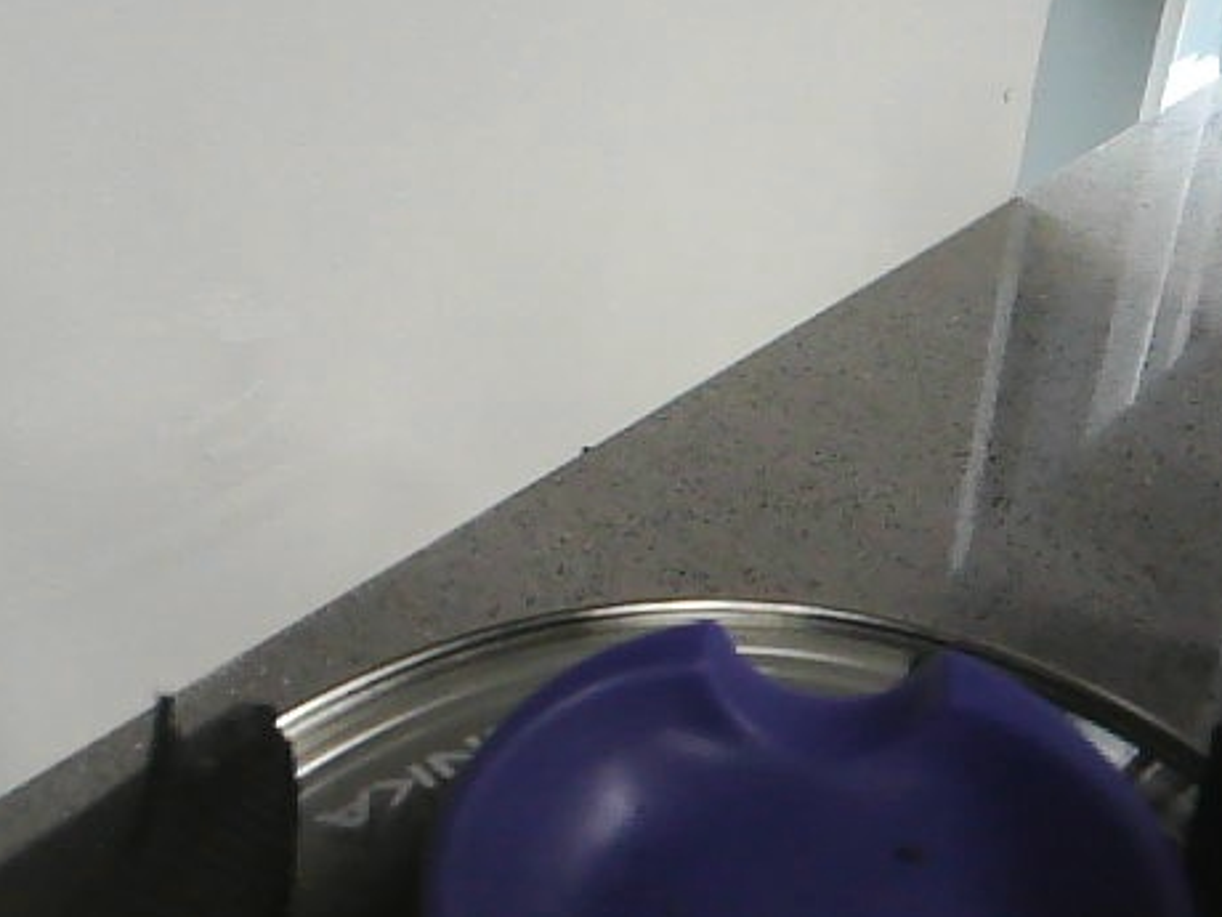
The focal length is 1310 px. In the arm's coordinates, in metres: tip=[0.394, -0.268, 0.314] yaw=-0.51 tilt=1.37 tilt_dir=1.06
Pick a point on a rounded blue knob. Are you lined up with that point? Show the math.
Rounded blue knob: pixel (806, 899)
Going straight down, the gripper lands at: (748, 806)
Error right in the picture ≈ 0.004 m
Error up in the picture ≈ -0.008 m
Picture right, in the arm's axes = (cos(yaw), sin(yaw)) = (cos(-0.51), sin(-0.51)) = (0.873, -0.488)
Picture up, in the arm's axes = (-sin(yaw), cos(yaw)) = (0.488, 0.873)
Move = error right · picture right + error up · picture up = 0.004 · (0.873, -0.488) + (-0.008) · (0.488, 0.873) = (0.000, -0.009) m
Target = tip + move = (0.394, -0.268) + (0.000, -0.009) = (0.394, -0.277) m
Distance to move = √(0.000² + (-0.009)²) = 0.009 m
Lined up (within 0.02 m)? 0.009 < 0.02, so yes
